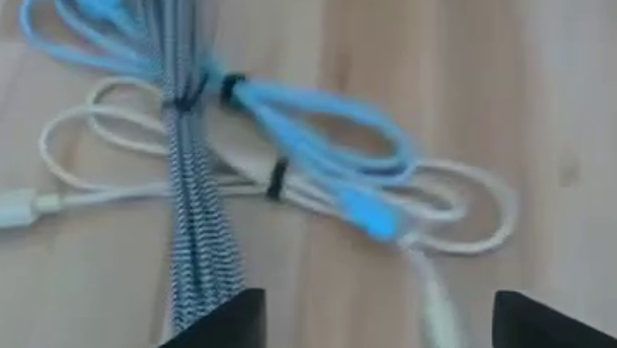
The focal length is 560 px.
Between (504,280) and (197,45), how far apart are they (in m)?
0.14

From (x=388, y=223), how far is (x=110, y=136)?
111 millimetres

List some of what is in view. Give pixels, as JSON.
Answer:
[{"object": "light blue cable", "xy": [293, 108]}, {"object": "white cable", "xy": [293, 189]}, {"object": "black-and-white braided cable", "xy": [191, 163]}]

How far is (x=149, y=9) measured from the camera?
223 millimetres

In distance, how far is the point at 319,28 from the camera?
0.24m

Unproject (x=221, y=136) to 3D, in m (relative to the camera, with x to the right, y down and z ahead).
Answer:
(-0.033, -0.014, 0.216)

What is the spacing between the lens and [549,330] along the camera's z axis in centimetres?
8.3

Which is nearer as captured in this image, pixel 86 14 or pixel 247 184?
pixel 247 184

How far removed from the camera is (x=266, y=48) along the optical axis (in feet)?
0.76

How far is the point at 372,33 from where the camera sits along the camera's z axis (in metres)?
0.23

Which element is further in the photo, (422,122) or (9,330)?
(422,122)

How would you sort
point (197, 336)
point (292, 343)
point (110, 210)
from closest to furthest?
point (197, 336)
point (292, 343)
point (110, 210)

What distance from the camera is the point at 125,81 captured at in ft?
0.75

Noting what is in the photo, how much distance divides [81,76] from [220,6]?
6.4 cm

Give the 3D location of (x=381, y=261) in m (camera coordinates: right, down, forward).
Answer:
(0.026, 0.031, 0.192)

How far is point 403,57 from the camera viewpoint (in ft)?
0.75

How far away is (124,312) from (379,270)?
0.09 metres

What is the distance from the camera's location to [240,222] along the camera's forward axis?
0.20 metres
